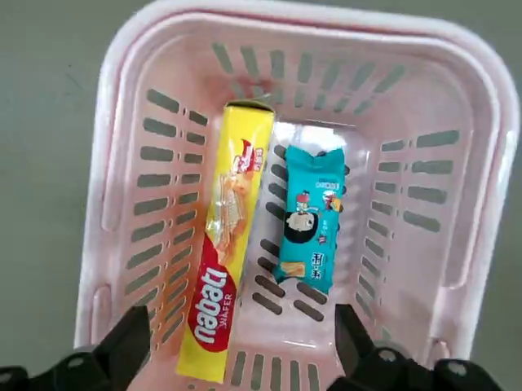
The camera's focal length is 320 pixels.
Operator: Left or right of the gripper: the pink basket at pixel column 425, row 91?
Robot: Right.
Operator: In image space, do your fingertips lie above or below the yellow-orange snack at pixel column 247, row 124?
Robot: Below.
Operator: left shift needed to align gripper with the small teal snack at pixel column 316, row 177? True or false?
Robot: False.
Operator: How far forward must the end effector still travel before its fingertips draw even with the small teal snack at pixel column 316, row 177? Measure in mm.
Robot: 118 millimetres.
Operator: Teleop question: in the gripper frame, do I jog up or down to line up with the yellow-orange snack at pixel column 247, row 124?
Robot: Up.
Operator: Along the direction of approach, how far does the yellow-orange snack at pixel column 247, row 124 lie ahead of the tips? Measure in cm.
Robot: 6 centimetres.
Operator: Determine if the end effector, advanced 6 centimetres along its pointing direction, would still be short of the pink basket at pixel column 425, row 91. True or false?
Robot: False.
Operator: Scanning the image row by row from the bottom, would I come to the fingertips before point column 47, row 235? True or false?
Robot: True.
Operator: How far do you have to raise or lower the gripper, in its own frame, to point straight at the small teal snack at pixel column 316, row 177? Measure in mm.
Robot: Up by 58 millimetres.
